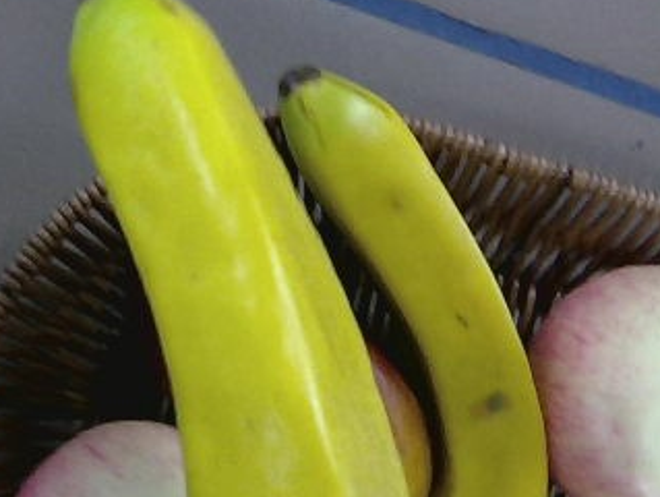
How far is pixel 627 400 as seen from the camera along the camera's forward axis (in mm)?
271

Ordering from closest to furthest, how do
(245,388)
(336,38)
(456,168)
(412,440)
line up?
(245,388) → (412,440) → (456,168) → (336,38)

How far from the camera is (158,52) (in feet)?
0.60

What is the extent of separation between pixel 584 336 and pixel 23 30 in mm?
206

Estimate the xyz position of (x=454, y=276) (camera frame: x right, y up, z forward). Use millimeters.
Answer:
(34, -7, 271)

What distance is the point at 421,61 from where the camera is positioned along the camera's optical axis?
13.56 inches

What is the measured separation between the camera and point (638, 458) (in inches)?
10.57

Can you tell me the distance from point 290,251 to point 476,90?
0.19 m

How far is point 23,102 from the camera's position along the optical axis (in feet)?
1.04

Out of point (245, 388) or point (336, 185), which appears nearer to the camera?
point (245, 388)

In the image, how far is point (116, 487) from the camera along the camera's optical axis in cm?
25.0

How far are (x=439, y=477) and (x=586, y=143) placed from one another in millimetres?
140

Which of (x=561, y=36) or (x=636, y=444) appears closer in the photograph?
(x=636, y=444)

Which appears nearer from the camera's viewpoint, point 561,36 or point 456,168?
point 456,168

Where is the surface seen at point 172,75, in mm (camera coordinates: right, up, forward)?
(-30, 33, 182)

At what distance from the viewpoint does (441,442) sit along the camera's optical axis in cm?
28.0

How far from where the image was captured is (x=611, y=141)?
356 mm

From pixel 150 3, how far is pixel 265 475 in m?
0.10

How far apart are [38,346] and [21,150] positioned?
0.233 ft

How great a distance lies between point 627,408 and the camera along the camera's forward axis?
27.0 cm

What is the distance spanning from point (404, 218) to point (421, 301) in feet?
0.08

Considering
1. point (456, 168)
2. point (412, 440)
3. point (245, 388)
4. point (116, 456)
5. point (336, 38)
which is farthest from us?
point (336, 38)

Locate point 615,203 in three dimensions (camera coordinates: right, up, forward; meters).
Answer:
(0.088, 0.014, 0.310)
